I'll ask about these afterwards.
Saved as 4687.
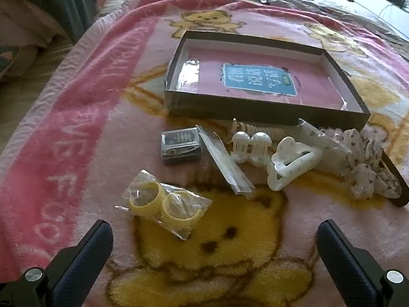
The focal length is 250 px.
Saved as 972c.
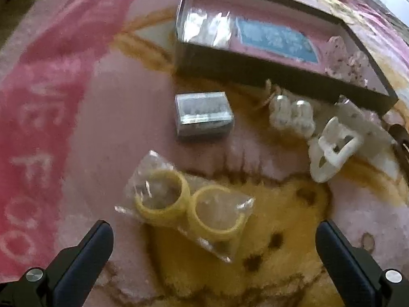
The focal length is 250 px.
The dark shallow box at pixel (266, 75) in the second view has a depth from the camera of 9.5in.
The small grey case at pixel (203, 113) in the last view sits 7.5in from the camera.
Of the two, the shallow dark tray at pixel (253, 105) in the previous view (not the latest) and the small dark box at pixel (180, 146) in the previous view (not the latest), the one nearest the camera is the small dark box.
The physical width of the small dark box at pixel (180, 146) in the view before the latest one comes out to 1.7in.
